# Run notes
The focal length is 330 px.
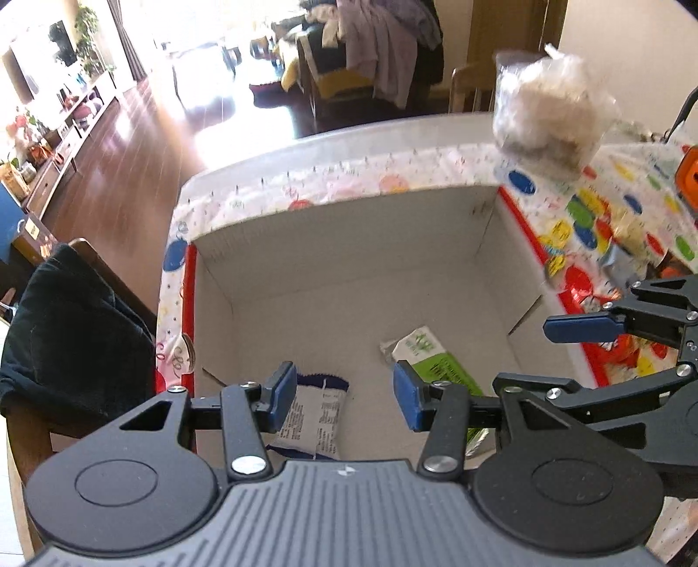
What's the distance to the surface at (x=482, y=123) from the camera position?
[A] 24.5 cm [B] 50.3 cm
B
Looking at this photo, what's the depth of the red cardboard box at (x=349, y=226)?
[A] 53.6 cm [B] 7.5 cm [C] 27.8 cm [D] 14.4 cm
C
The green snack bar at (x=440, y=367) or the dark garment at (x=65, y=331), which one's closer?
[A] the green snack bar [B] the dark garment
A
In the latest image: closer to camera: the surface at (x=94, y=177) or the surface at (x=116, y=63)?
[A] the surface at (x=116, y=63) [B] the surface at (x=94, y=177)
B
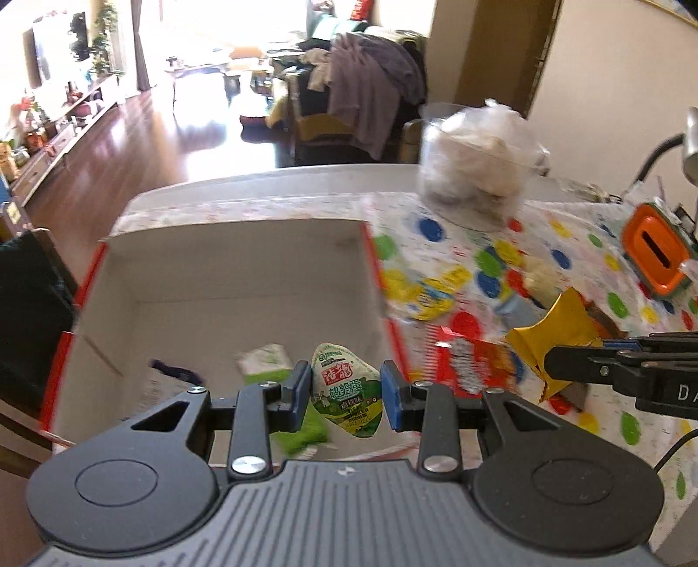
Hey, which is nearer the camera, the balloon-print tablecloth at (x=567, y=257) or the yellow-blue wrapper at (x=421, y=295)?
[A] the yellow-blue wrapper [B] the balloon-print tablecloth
A
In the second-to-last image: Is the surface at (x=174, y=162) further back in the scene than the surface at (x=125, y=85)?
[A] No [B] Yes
A
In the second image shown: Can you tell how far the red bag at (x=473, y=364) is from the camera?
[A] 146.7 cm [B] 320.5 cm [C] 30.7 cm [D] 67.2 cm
C
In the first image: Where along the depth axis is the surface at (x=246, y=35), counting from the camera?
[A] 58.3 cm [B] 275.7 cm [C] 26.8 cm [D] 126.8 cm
B
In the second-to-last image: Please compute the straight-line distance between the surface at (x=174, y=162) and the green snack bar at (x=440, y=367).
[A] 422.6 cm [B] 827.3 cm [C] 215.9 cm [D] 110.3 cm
C
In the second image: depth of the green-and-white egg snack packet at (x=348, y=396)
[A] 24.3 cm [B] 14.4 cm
B
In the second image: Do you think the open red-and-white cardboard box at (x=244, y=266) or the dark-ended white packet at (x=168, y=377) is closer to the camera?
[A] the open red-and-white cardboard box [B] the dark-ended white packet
B
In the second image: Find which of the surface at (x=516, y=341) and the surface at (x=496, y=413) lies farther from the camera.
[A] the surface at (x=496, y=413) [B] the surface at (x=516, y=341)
B
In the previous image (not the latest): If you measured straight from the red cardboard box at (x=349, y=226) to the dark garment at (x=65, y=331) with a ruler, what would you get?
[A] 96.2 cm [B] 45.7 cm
B
